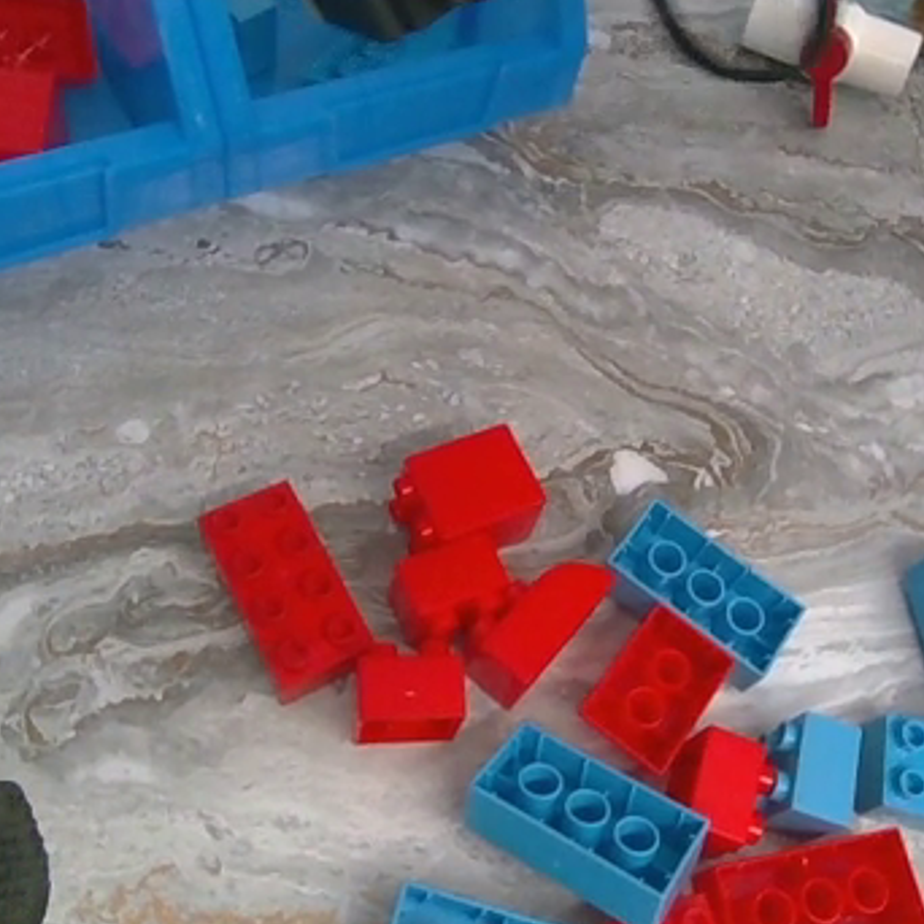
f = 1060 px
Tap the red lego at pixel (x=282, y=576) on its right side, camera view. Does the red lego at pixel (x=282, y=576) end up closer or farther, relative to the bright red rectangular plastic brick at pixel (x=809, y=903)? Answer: farther
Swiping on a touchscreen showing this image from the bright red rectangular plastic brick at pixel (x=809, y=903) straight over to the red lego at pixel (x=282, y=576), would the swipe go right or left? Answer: left
